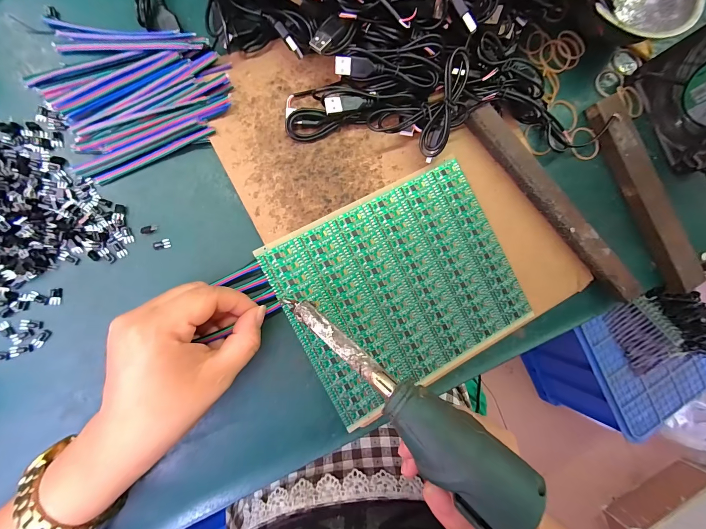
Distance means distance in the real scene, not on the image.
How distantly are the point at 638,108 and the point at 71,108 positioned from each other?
51.8cm

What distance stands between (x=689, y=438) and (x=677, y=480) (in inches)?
9.47

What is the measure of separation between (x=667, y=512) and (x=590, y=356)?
2.598 feet

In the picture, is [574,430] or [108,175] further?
[574,430]

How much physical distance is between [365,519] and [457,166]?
315 millimetres

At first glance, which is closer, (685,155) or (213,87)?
(213,87)

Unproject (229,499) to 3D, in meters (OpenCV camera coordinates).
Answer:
(-0.096, 0.183, 0.237)

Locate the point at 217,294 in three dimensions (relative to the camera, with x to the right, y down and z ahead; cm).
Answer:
(-9.0, 2.0, 20.1)

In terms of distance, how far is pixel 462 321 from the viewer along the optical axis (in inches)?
10.56

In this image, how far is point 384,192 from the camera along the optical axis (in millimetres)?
263

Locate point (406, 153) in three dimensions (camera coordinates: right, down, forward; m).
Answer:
(0.047, -0.098, 0.268)

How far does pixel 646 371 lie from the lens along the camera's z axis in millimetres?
821

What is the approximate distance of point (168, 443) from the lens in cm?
18.2

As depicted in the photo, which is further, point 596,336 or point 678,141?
point 596,336

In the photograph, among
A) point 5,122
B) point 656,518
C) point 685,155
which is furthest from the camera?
point 656,518

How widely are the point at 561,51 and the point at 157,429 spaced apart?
463mm

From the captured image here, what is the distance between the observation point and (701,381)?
87.5cm

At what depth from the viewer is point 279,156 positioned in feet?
0.820

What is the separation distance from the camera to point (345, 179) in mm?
259

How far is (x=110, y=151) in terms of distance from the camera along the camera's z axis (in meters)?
0.230

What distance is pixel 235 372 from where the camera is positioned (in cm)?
20.1

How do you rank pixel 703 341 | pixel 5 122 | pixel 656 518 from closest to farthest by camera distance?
pixel 5 122 → pixel 703 341 → pixel 656 518

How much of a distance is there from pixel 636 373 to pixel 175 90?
3.828 ft
